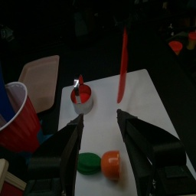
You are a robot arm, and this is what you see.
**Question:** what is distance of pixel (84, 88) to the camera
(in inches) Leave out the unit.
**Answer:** 14.5

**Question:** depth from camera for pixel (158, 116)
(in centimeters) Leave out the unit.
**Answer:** 31.9

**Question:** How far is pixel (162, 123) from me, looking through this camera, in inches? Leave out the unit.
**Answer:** 12.1

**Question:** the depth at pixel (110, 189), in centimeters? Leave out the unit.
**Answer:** 24.8

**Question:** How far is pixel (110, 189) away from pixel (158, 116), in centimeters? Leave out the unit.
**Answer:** 18.6

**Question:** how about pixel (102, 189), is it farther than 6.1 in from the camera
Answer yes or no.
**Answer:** Yes

